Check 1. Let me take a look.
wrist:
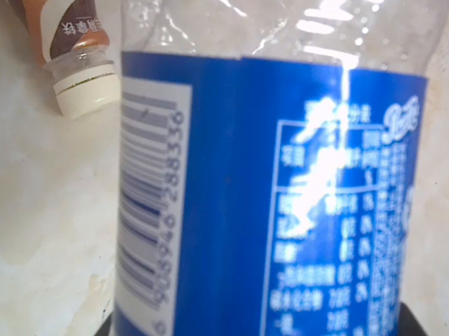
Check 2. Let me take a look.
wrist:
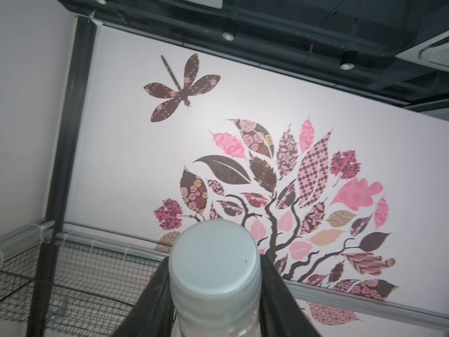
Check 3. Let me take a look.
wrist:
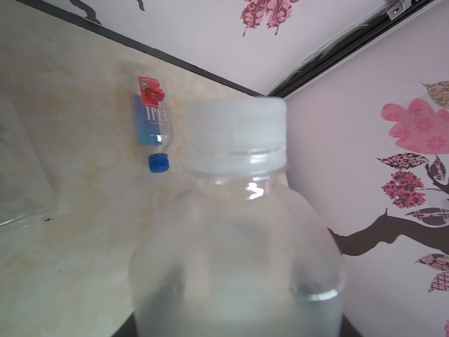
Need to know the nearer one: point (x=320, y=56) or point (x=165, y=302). Point (x=165, y=302)
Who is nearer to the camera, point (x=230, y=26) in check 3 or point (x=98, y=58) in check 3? Point (x=98, y=58) in check 3
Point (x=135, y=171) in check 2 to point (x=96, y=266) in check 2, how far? About 0.28 m
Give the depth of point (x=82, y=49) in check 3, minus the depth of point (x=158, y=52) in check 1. 0.27 m
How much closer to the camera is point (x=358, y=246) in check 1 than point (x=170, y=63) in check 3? 0.40 m
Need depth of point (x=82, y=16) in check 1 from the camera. About 0.22 m
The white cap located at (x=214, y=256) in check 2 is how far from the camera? About 0.08 m
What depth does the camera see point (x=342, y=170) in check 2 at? About 0.55 m
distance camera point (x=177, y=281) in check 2 About 0.07 m
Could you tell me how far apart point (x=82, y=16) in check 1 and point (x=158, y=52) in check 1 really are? About 0.18 m
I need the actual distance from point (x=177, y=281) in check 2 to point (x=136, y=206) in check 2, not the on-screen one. About 0.51 m
